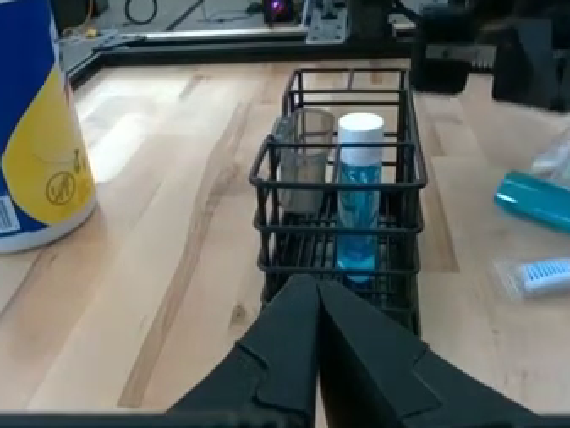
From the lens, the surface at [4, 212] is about 368 millimeters away.
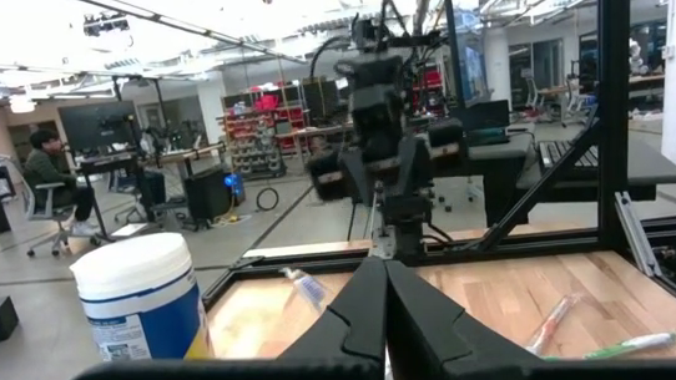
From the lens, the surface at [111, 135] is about 4093 millimeters away.
